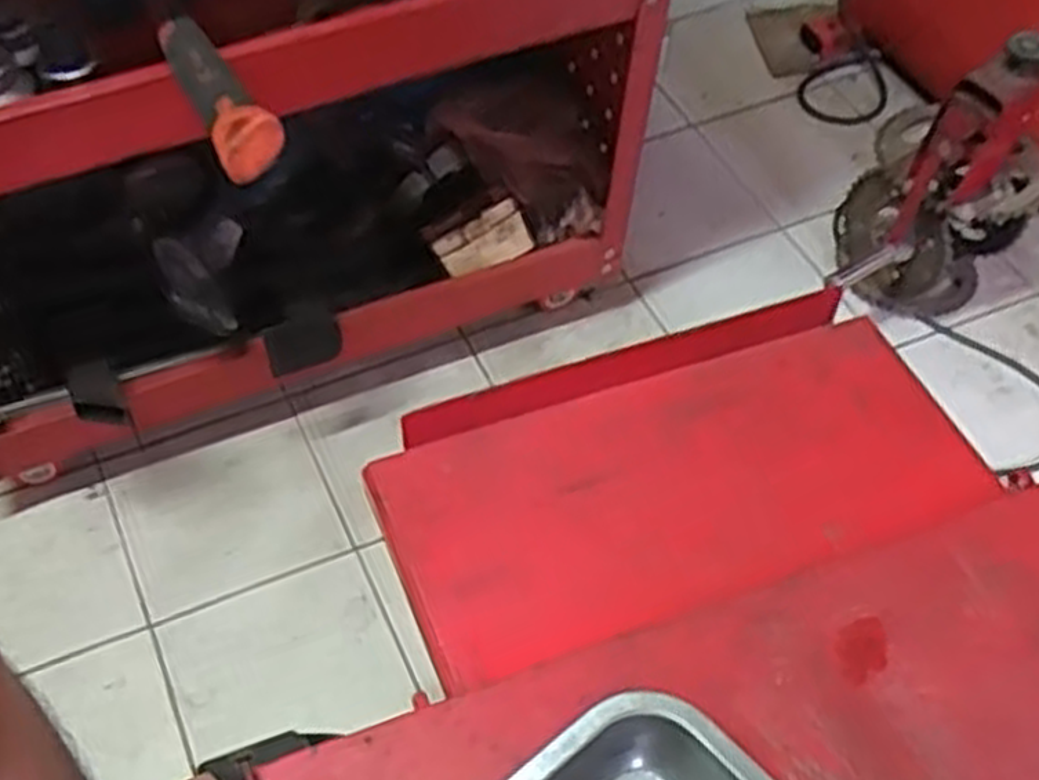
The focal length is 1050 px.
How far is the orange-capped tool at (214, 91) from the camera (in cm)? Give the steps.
Edges: (180, 16), (265, 177)
True size parallel to the image plane ≈ 11.8 cm
Size in pixels = √((265 - 180)² + (177 - 16)²) = 182 px
Depth = focal length · true size / size in pixels = 1050 · 11.8 / 182 = 68.1 cm
